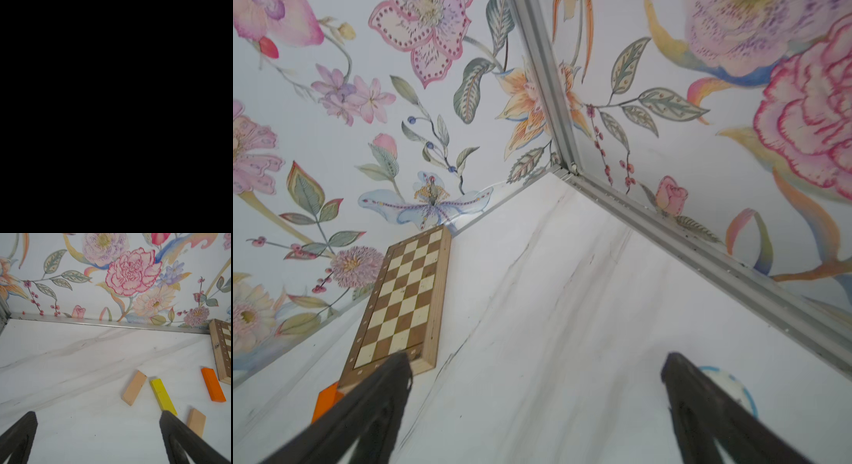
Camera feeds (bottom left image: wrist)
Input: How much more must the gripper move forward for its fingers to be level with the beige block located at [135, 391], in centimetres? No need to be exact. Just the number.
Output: 18
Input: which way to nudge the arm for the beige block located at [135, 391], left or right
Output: right
